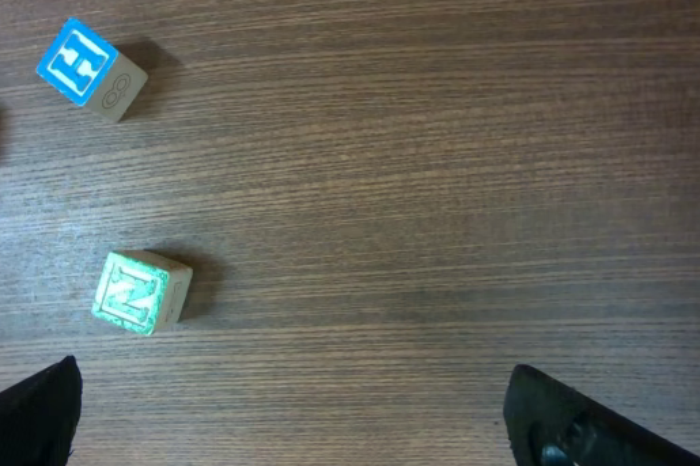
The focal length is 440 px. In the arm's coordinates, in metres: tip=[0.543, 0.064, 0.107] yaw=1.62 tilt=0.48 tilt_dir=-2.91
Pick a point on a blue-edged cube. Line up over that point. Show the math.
Blue-edged cube: at (84, 67)
Going straight down, the gripper lands at: (317, 309)
Gap right in the picture: about -0.101 m
Gap up in the picture: about 0.107 m
Picture right, in the arm's axes = (cos(yaw), sin(yaw)) = (cos(1.62), sin(1.62)) = (-0.049, 0.999)
Picture up, in the arm's axes = (-sin(yaw), cos(yaw)) = (-0.999, -0.049)
Move = gap right * picture right + gap up * picture up = -0.101 * (-0.049, 0.999) + 0.107 * (-0.999, -0.049) = (-0.102, -0.106) m
Goal = tip + move = (0.543, 0.064) + (-0.102, -0.106) = (0.441, -0.042) m
Distance to move = sqrt((-0.102)^2 + (-0.106)^2) = 0.147 m
Lined up before moving (within 0.02 m)? 0.147 >= 0.02, so no
